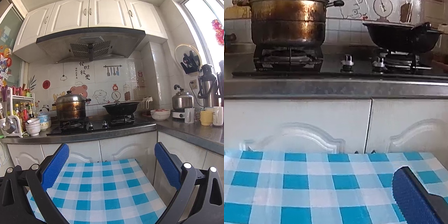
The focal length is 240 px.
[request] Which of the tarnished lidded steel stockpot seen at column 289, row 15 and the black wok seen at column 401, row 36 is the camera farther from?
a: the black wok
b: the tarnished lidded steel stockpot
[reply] a
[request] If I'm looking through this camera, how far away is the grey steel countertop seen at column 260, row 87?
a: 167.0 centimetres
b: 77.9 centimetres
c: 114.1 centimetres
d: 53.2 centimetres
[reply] d
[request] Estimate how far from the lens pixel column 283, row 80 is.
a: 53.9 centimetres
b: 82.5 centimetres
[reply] a
